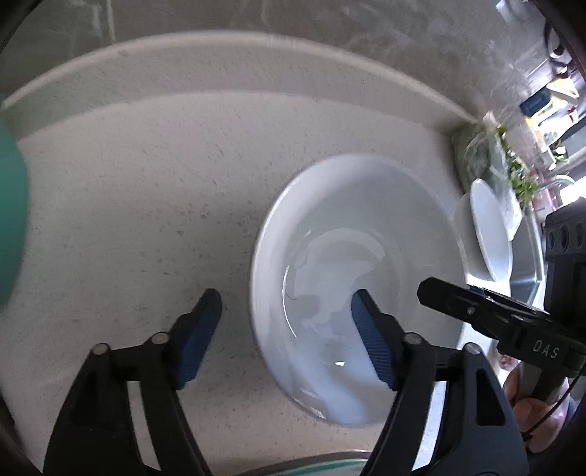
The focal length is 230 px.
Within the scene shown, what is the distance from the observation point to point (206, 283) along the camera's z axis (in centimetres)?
15.1

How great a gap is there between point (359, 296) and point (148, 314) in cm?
13.9

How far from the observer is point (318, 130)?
0.22 meters

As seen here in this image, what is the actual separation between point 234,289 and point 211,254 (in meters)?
0.03

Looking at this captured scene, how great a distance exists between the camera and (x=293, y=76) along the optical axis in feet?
0.60

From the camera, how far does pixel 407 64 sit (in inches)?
7.26

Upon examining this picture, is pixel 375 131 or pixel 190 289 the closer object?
pixel 190 289

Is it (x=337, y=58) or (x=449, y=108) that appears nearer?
(x=337, y=58)

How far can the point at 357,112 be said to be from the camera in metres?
0.24

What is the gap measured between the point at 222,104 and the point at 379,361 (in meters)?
0.23

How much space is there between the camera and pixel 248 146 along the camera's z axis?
7.45 inches

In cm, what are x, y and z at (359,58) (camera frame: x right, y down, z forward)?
(7.7, -19.1, 17.7)

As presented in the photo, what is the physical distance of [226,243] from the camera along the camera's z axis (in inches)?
6.45

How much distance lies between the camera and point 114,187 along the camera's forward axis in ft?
0.47

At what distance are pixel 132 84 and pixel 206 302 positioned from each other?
200 mm

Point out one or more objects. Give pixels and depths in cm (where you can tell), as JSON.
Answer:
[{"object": "countertop", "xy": [147, 183], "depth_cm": 15.3}, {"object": "white plate", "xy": [363, 271]}]

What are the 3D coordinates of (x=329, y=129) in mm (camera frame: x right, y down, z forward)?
(46, -116, 224)
